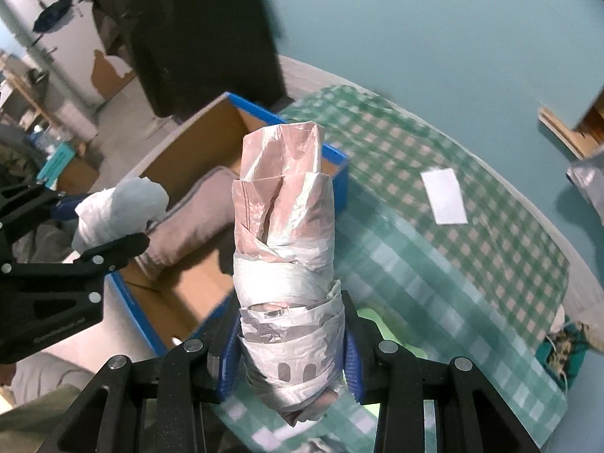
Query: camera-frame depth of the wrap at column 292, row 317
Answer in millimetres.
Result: 75 millimetres
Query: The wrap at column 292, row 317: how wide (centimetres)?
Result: 3.5 centimetres
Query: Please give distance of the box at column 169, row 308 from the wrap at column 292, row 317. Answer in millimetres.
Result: 331 millimetres
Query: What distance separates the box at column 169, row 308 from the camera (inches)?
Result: 13.4 inches
